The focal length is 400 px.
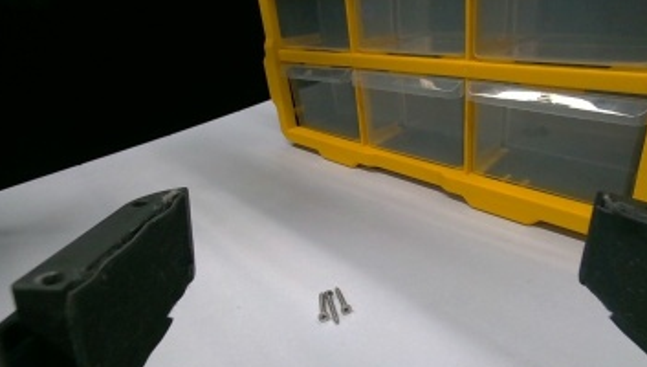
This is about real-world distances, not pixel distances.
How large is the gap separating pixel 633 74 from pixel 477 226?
0.143 metres

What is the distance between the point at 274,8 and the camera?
437 mm

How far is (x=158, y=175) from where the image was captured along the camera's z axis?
1.636 ft

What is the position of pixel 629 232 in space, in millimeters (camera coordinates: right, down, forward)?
(61, 10, 76)

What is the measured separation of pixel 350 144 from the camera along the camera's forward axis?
429 millimetres

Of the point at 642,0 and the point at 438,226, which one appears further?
the point at 438,226

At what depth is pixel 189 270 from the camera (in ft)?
0.302

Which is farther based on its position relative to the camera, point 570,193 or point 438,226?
point 438,226

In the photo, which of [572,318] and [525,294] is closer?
[572,318]

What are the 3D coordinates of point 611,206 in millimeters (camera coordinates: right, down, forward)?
(60, 5, 79)

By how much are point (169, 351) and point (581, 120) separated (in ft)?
0.980

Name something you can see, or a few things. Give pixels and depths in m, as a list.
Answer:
- screws (330,305): 0.259 m

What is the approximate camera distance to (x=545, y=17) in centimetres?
24.1

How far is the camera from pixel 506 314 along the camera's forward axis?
0.747ft

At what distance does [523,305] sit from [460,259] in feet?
0.173

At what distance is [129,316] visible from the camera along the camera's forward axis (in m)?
0.071

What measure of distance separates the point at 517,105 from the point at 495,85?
0.023m

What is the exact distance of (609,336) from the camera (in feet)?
0.664
